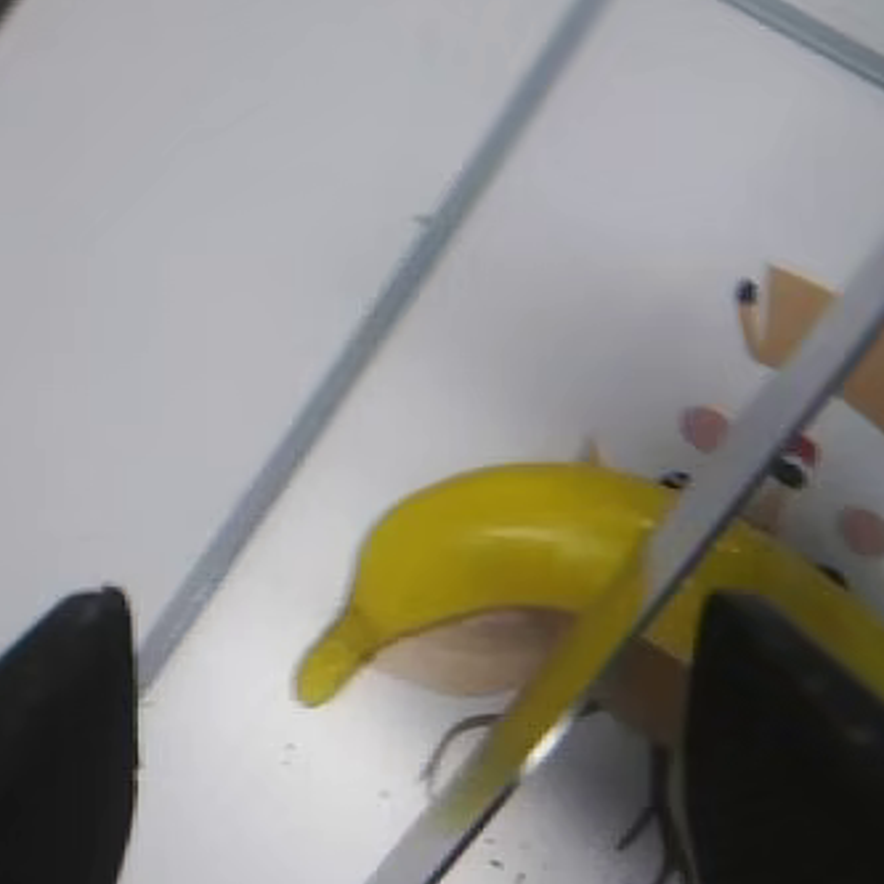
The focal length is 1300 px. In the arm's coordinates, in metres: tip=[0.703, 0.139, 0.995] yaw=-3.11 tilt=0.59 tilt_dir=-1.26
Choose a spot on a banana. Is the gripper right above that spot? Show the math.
Banana: at (540, 540)
Going straight down, the gripper lands at: (546, 655)
Gap right in the picture ≈ 0.001 m
Gap up in the picture ≈ 0.026 m
Picture right, in the arm's axes = (cos(yaw), sin(yaw)) = (cos(-3.11), sin(-3.11)) = (-1.000, -0.032)
Picture up, in the arm's axes = (-sin(yaw), cos(yaw)) = (0.032, -1.000)
Move = gap right * picture right + gap up * picture up = 0.001 * (-1.000, -0.032) + 0.026 * (0.032, -1.000) = (0.000, -0.026) m
Goal = tip + move = (0.703, 0.139) + (0.000, -0.026) = (0.703, 0.113) m
Distance to move = sqrt(0.000^2 + (-0.026)^2) = 0.026 m
Lined up (within 0.02 m)? 0.026 >= 0.02, so no
